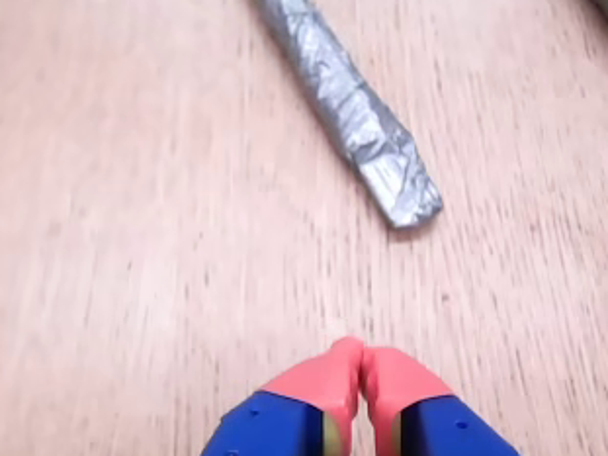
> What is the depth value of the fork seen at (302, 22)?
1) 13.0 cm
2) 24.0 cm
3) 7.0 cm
2
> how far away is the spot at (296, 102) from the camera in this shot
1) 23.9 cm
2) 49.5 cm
1
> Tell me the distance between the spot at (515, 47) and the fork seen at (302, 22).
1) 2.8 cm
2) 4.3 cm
2
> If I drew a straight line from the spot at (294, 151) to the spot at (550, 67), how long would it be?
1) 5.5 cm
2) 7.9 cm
1
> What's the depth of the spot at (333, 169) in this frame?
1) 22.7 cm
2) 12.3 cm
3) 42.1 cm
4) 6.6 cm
1
